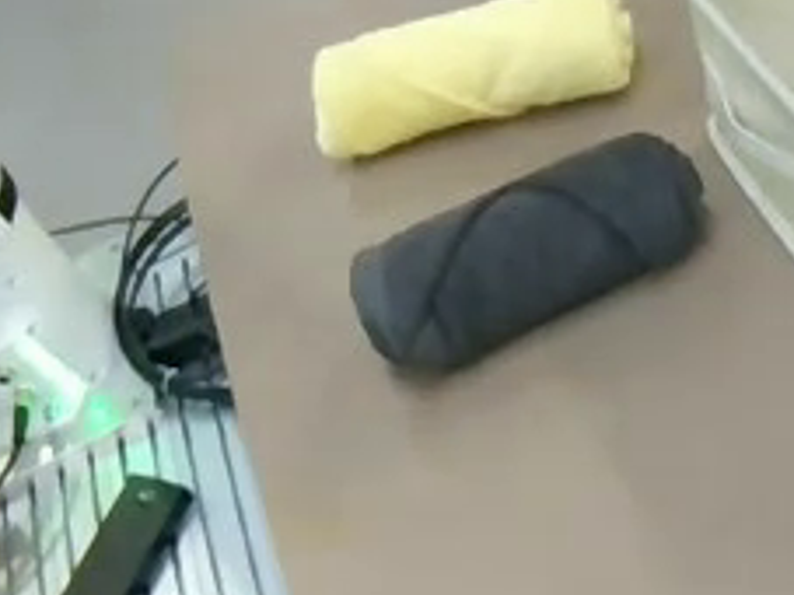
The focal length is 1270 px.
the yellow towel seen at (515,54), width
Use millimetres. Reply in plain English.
The breadth of the yellow towel seen at (515,54) is about 76 millimetres.
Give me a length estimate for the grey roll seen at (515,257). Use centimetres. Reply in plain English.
The longest measurement of the grey roll seen at (515,257) is around 20.8 centimetres.
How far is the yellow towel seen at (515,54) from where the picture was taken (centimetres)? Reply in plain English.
In camera coordinates, the yellow towel seen at (515,54) has a depth of 83.4 centimetres.
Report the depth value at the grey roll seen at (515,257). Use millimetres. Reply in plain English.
The estimated depth of the grey roll seen at (515,257) from the camera is 714 millimetres.
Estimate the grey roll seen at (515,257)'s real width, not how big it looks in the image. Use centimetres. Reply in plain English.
Measured across, the grey roll seen at (515,257) comes to 8.0 centimetres.
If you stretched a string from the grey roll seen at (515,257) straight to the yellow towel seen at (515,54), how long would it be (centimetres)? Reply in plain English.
The distance of the grey roll seen at (515,257) from the yellow towel seen at (515,54) is about 18.9 centimetres.
